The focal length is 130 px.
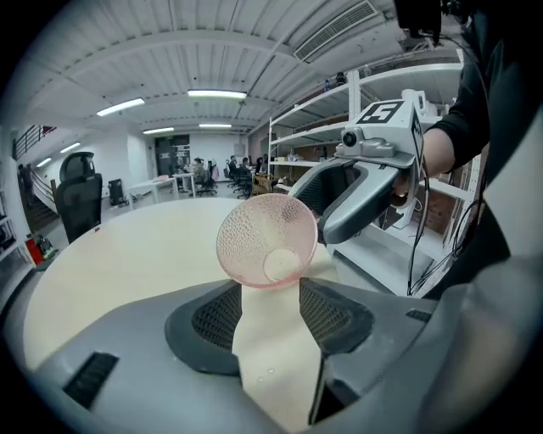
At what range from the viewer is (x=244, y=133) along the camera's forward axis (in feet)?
17.033

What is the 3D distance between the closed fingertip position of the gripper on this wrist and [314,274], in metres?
0.182

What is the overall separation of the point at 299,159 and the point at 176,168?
3.547 m

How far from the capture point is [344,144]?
0.440ft

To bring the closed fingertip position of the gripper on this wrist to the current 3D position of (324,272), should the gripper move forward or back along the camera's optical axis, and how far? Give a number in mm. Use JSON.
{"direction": "forward", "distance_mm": 152}

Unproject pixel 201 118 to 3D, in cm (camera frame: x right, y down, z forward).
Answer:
(-279.5, -383.6, 387.3)

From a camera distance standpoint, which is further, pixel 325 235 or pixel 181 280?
pixel 181 280

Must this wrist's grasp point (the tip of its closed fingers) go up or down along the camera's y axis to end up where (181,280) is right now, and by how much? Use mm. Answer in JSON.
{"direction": "down", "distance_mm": 76}

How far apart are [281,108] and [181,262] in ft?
14.318

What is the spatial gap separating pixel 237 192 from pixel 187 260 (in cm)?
422.5

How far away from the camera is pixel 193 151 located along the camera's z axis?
5052 mm

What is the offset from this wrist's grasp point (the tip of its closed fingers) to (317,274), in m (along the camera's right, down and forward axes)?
(0.088, 0.072, 0.147)

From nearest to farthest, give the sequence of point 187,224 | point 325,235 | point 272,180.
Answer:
point 325,235 → point 187,224 → point 272,180

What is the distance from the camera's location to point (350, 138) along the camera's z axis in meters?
0.123

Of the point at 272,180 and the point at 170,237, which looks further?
the point at 272,180

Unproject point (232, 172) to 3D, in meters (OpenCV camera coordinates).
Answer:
(-1.596, -1.741, 4.777)

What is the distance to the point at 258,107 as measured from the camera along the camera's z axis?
11.381 feet

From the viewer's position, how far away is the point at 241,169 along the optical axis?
4.002 m

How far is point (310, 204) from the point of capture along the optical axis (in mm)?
158

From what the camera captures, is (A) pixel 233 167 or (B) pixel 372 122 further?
(A) pixel 233 167

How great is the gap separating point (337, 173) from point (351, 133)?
0.051 m

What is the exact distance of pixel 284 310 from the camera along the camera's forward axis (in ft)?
0.584

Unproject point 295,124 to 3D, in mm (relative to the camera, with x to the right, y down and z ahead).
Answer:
(467, -1946, 2332)

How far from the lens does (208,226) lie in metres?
0.431

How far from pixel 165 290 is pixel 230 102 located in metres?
4.718

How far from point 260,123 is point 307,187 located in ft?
18.600

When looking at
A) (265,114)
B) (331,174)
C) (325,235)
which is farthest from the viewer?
(265,114)
